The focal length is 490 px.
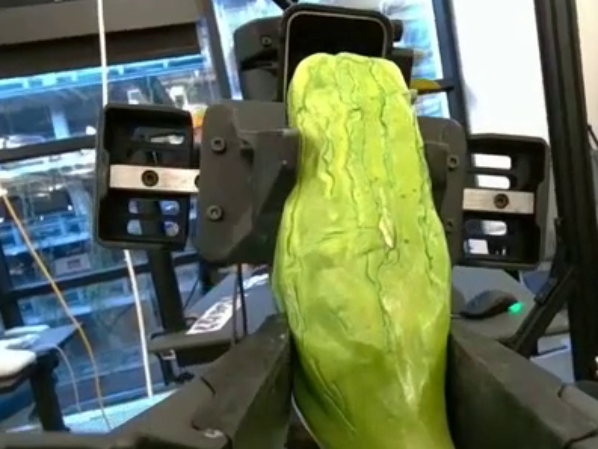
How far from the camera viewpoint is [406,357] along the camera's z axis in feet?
0.29

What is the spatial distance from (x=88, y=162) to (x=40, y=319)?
1.01 meters

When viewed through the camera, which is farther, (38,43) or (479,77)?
(479,77)

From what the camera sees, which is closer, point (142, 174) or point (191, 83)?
point (142, 174)

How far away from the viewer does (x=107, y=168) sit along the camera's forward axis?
0.19 metres

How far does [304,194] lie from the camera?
107 millimetres

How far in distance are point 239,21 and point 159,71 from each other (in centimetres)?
58.7

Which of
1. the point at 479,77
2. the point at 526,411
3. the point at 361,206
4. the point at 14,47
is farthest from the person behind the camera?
the point at 479,77

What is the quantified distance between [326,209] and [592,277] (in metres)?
0.59

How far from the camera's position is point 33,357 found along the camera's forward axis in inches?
68.76

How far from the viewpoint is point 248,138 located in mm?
178

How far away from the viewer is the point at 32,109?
9.475 feet

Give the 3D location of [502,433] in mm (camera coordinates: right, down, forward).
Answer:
(30, 31, 70)

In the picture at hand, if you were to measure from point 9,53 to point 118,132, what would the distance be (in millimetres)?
3113

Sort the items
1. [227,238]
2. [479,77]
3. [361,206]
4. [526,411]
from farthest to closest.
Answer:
[479,77], [227,238], [361,206], [526,411]

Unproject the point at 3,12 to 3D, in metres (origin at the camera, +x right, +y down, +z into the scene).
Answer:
(-1.556, -1.113, 2.697)

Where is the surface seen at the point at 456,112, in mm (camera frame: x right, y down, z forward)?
(1074, -758, 3306)

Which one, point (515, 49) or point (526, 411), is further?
point (515, 49)

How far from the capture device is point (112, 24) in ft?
9.16

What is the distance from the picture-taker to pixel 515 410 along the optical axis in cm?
6.6

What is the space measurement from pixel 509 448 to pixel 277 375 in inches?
1.46

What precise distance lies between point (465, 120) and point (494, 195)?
3352 millimetres

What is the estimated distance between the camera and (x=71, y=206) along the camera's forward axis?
3013 millimetres
